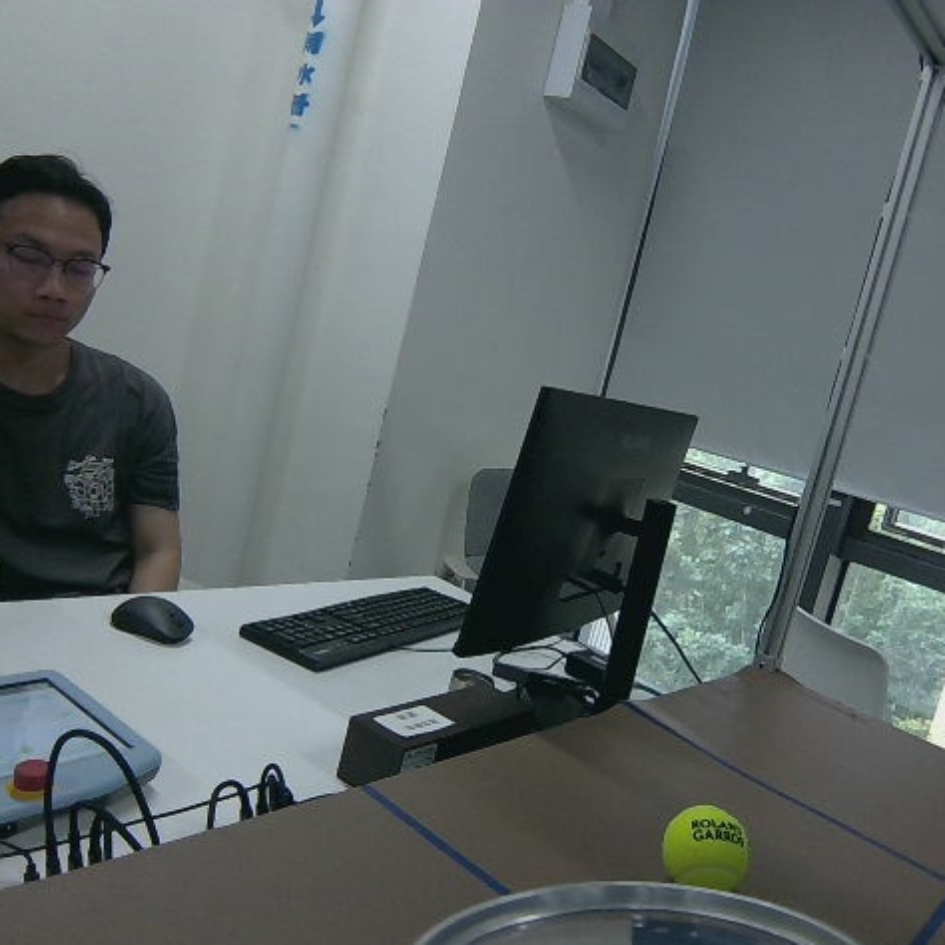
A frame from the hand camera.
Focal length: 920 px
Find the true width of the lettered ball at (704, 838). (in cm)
Close to 6.6 cm.
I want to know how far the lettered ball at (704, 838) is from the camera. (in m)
0.714 m.
